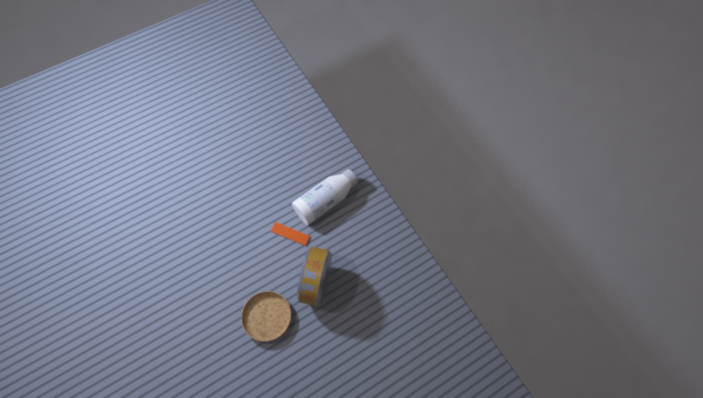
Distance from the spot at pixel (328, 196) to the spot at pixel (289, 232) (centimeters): 9
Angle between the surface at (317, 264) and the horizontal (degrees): 11
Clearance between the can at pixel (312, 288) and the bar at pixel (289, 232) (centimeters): 3
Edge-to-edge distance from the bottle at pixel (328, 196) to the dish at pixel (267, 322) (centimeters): 12
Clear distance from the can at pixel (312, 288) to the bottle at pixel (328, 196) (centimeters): 5
